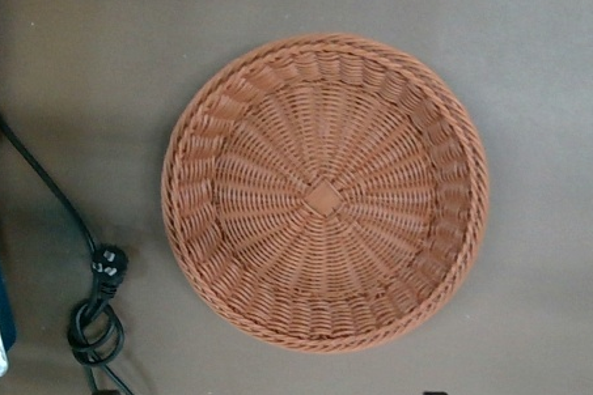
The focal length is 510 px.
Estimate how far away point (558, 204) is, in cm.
50.1
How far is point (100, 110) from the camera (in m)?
0.493
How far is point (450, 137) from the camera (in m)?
0.440
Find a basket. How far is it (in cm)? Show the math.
Position in the image: (326, 171)
Edges: (162, 205), (486, 182)
Size in the image = √((486 − 162)² + (205 − 182)²) = 325 px
Real size ≈ 28.9 cm
Depth = focal length × real size ÷ size in the image = 510 × 28.9 ÷ 325 = 45.4 cm
